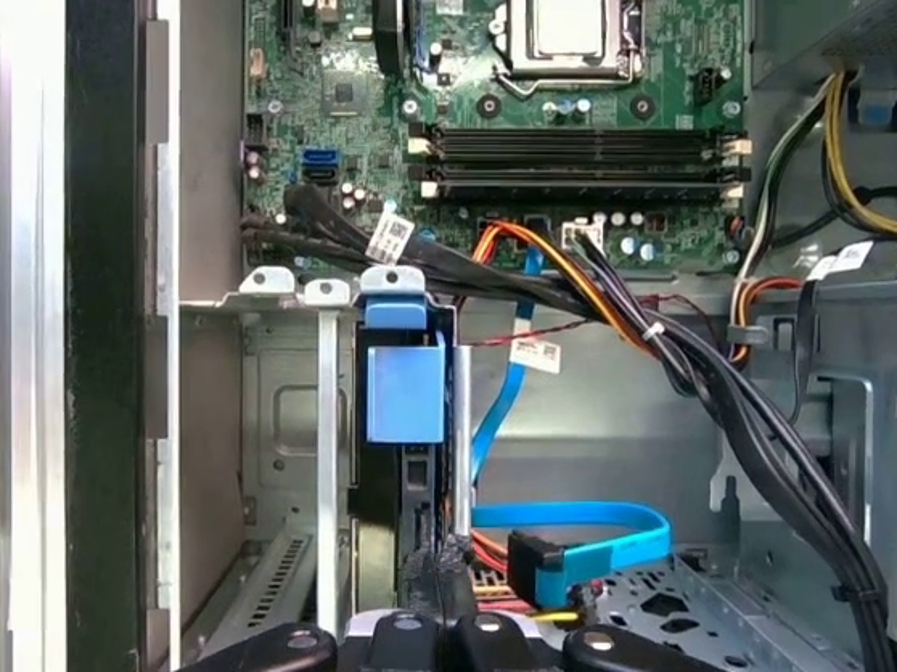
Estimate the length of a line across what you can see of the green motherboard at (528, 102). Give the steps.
True size: about 24.1 cm
Endpoints: (249, 100), (744, 104)
Size in pixels = sqrt((744 - 249)^2 + (104 - 100)^2) = 495 px
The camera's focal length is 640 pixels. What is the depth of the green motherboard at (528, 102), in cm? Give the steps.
Distance from the camera = focal length * true size / size in pixels = 640 * 24.1 / 495 = 31.2 cm
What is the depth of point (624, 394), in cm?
32.9
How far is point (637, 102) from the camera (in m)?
0.31
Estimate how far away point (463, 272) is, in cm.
24.7
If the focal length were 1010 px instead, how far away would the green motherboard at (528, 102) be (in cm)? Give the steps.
Distance from the camera = focal length * true size / size in pixels = 1010 * 24.1 / 495 = 49.2 cm
